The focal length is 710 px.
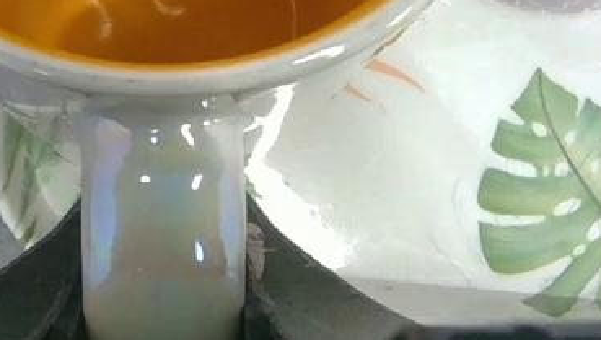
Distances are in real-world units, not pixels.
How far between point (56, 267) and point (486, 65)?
0.174 m

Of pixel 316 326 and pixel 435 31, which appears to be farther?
pixel 435 31

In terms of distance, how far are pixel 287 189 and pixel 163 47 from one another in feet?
0.235

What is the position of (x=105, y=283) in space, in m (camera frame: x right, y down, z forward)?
(-0.023, 0.014, 0.083)

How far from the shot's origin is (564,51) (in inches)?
9.51

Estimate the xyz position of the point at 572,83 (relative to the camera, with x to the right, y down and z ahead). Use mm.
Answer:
(85, -28, 242)

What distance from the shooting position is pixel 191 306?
0.280 ft

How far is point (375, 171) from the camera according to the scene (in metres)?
0.221

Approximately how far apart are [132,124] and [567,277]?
19.2 cm

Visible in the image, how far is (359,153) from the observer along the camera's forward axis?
220 millimetres

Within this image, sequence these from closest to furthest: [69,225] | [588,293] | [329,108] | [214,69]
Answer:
1. [214,69]
2. [69,225]
3. [329,108]
4. [588,293]

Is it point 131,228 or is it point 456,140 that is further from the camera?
point 456,140

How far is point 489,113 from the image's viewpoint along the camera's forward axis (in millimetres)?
233

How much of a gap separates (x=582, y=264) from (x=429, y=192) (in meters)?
0.054

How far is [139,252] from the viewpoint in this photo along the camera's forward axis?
0.270ft

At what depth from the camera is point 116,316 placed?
0.274 ft

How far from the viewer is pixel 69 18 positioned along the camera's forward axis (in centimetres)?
15.2

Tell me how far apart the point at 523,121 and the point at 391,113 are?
0.044 m

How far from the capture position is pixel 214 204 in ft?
0.277

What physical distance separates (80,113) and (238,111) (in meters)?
0.018

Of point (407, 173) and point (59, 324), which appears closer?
point (59, 324)

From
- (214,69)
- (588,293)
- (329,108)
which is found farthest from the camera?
(588,293)

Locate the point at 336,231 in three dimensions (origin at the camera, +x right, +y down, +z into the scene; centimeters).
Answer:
(1.0, 1.8, 21.7)
